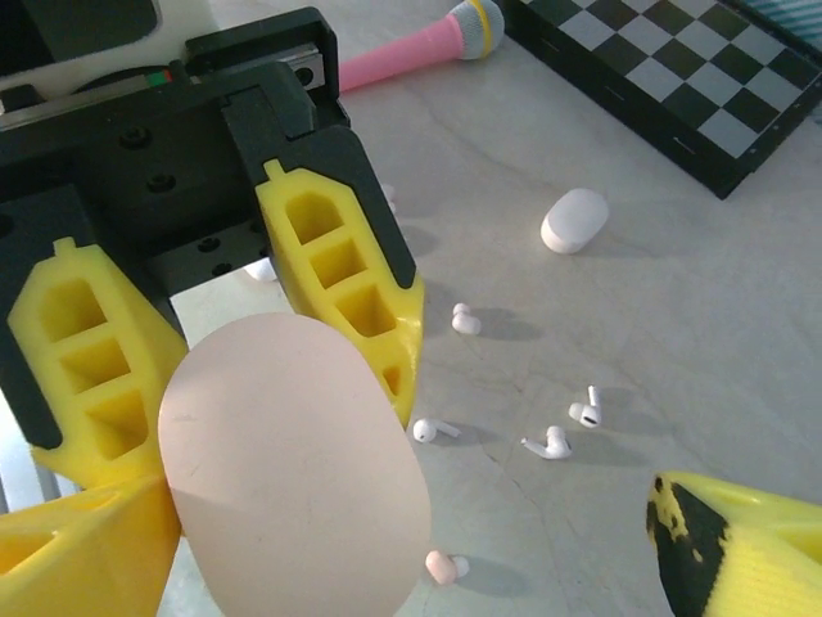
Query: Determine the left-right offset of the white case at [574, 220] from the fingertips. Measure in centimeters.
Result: 13.3 cm right
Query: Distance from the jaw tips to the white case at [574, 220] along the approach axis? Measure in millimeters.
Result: 327 mm
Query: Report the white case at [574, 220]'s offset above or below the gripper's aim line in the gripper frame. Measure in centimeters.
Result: 4.1 cm down
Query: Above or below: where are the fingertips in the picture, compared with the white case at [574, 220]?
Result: below
